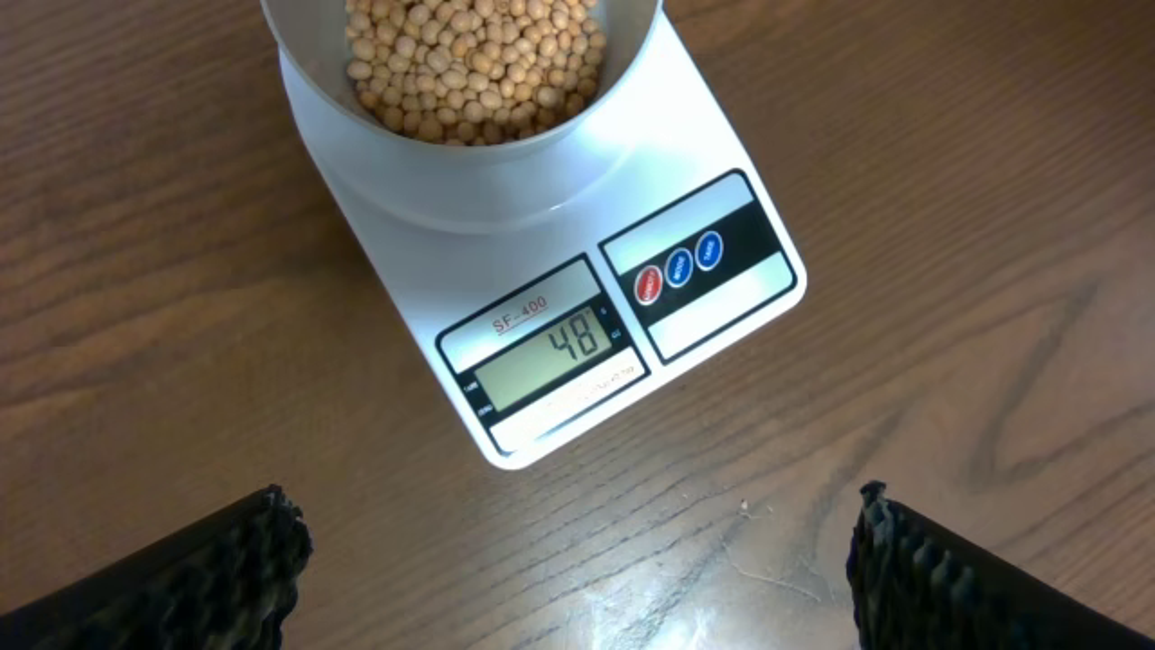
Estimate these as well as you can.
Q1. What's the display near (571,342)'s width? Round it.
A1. 2 centimetres.

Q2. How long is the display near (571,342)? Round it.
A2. 5 centimetres.

